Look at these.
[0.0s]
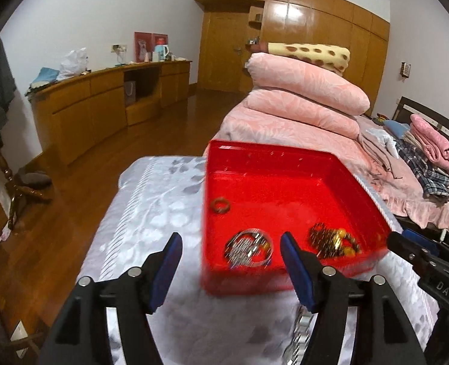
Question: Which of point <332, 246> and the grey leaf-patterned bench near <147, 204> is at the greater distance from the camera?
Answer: The grey leaf-patterned bench near <147, 204>.

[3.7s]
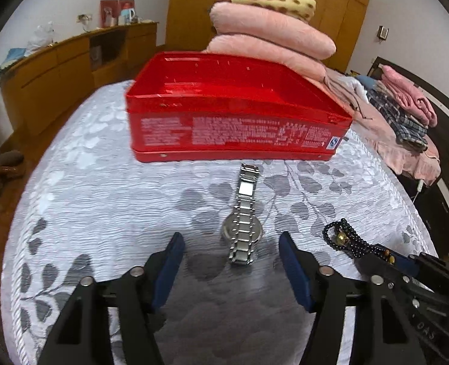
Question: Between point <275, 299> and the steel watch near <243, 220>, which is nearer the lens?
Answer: Point <275, 299>.

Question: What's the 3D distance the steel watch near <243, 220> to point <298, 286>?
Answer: About 0.07 m.

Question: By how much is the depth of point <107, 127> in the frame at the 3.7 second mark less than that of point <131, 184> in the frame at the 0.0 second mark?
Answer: 0.09 m.

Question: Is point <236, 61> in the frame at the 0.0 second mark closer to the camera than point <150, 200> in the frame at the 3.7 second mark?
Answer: No.

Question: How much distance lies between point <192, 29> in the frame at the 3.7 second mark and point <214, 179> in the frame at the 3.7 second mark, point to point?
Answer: About 3.97 m.

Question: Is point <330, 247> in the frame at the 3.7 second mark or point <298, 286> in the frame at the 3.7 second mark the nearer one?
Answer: Point <298, 286> in the frame at the 3.7 second mark.

